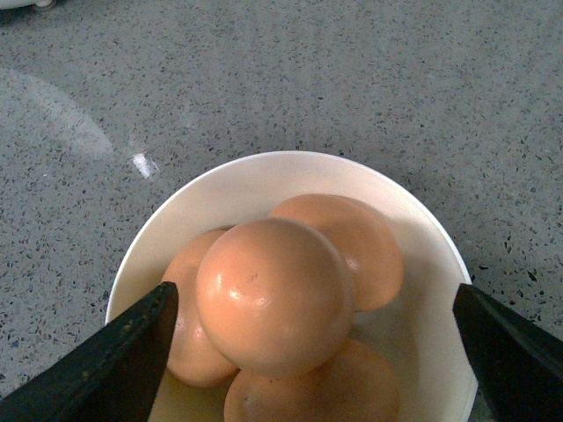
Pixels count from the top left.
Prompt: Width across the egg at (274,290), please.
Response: Probably around 1.6 in.

